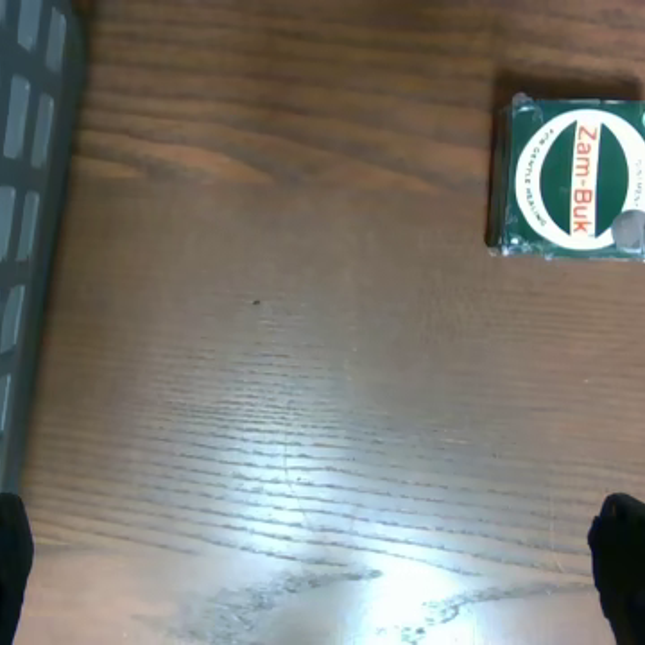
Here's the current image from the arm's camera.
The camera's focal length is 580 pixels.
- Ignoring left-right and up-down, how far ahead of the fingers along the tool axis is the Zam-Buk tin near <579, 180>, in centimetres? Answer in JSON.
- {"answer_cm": 16.5}
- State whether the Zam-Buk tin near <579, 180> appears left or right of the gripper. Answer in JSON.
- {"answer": "right"}
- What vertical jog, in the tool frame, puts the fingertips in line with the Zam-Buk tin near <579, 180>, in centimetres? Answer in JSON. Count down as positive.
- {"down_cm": -2.2}
